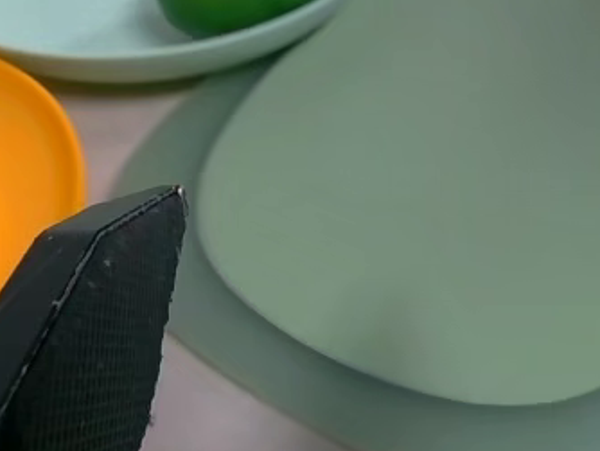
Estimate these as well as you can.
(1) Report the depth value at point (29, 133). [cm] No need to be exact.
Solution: 23cm from the camera.
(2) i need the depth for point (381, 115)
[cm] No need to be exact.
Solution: It's 25cm away.
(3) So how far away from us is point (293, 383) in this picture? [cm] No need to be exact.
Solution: 19cm or so.
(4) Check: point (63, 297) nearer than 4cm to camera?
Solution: no
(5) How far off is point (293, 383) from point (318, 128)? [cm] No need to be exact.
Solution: Best guess: 10cm.
